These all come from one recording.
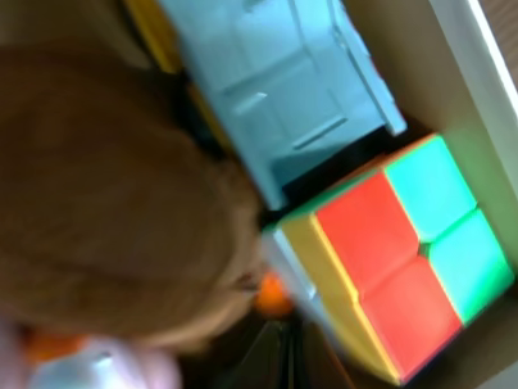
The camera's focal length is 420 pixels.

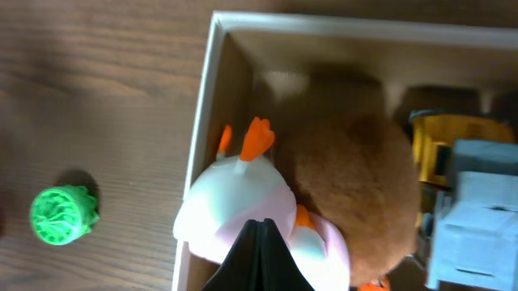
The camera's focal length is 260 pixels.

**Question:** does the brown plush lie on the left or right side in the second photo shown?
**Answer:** Right

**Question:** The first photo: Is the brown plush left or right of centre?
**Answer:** Left

